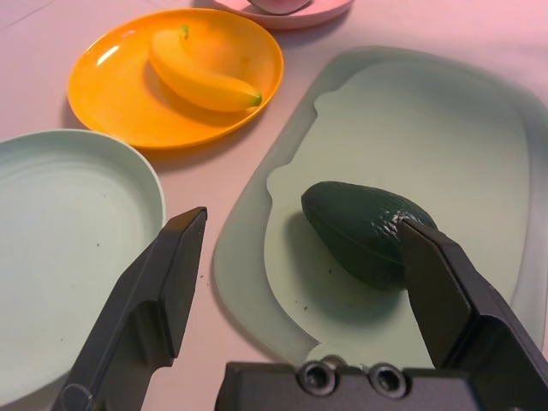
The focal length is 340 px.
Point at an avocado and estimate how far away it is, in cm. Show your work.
Location: (354, 218)
Edge pixels: (341, 264), (380, 189)
Size in the image = √((380 − 341)² + (264 − 189)²) = 85 px
True size ≈ 5.0 cm
Distance from the camera = focal length × true size ÷ size in the image = 340 × 5.0 ÷ 85 = 20.0 cm
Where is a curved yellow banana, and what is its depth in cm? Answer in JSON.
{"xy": [211, 90], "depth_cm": 29.5}
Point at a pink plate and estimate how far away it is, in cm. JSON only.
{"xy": [292, 20], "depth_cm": 36.4}
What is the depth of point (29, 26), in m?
0.407
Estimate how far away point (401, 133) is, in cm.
29.5
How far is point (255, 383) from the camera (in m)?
0.056
